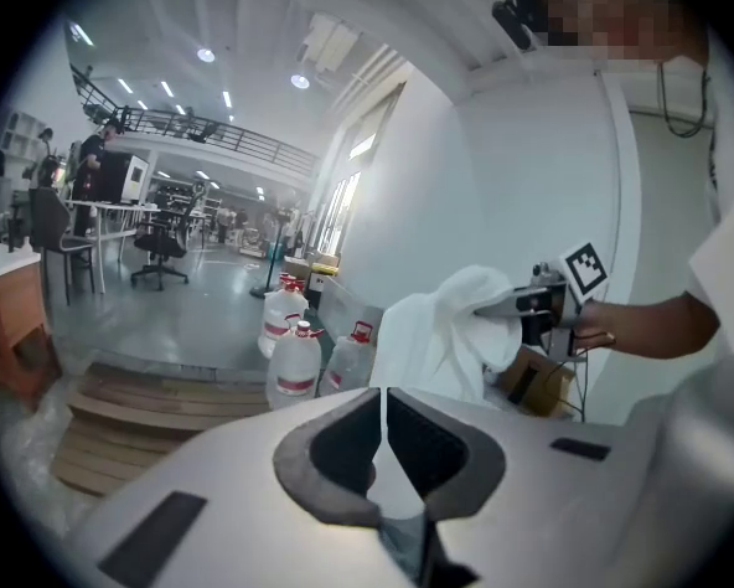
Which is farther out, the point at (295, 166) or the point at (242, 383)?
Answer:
the point at (295, 166)
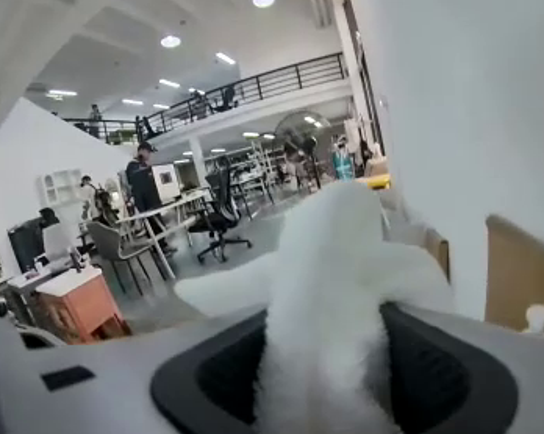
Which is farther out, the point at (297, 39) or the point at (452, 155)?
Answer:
the point at (297, 39)
